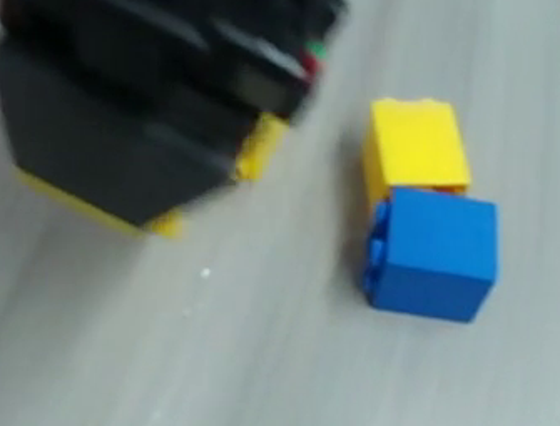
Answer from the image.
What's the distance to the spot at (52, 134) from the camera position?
5.8 inches from the camera.
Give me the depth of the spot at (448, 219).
Around 9.1 inches.
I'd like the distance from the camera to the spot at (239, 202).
Looks like 10.7 inches.
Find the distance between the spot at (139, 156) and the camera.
5.7 inches.
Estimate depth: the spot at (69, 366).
Looks like 9.0 inches.
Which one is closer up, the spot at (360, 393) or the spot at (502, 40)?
That would be the spot at (360, 393).
